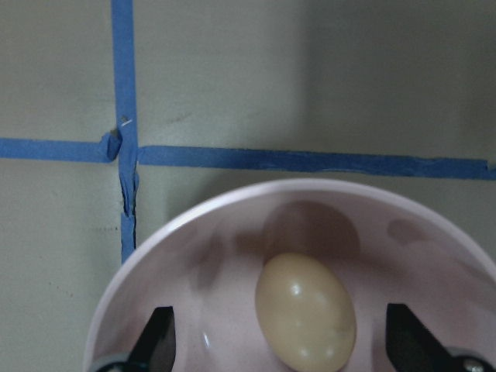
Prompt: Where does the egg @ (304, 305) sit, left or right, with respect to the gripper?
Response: right

